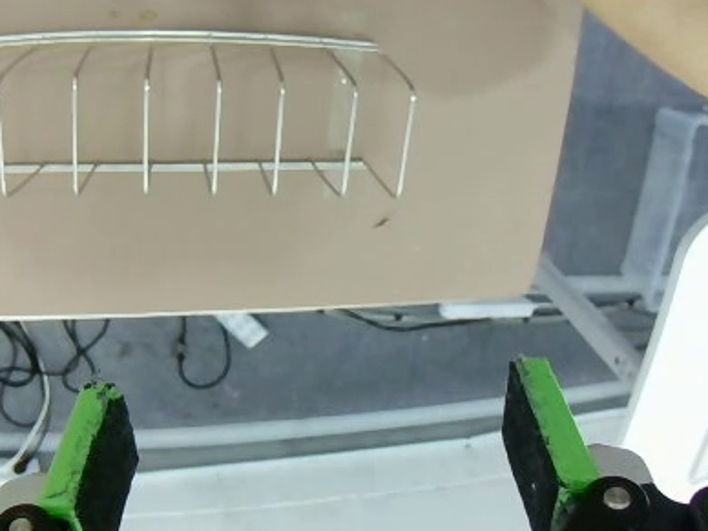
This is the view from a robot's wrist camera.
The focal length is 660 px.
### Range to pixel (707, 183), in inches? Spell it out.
Sixty-four inches

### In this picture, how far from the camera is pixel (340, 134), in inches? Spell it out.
Eighteen inches

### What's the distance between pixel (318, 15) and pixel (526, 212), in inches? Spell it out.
Nine inches

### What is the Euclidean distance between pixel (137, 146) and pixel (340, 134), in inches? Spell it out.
Six inches

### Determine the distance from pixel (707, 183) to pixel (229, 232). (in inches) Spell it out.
Sixty-two inches

